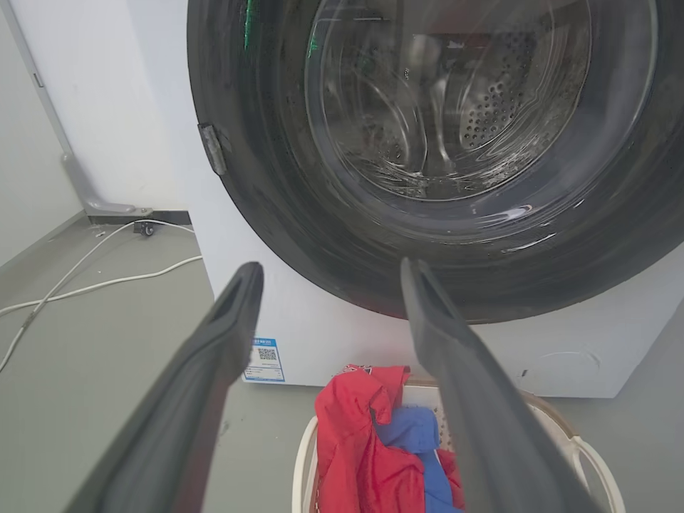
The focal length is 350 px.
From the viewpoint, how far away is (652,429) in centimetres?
52.6

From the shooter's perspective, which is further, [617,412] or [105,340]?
[105,340]

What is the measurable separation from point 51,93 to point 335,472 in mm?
1193

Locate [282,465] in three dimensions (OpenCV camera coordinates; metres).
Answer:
(-0.089, 0.310, 0.521)

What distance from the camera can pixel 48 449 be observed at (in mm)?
562

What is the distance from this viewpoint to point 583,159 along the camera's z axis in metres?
0.351

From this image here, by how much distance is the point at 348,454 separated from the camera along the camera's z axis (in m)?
0.373

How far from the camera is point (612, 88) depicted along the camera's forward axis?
312 mm

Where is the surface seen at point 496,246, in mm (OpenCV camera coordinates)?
(167, -11, 374)

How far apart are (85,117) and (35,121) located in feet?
0.402

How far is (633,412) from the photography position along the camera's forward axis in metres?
0.553

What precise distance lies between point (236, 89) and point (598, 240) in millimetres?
375

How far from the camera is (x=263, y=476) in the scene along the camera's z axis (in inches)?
20.11

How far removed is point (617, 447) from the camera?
0.511 metres

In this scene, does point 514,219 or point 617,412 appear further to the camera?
point 617,412

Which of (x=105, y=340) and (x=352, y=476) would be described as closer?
(x=352, y=476)

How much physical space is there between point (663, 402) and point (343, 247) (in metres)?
0.624

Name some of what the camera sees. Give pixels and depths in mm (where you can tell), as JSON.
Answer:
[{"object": "white cable", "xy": [38, 306]}, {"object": "door", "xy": [680, 179], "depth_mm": 293}]
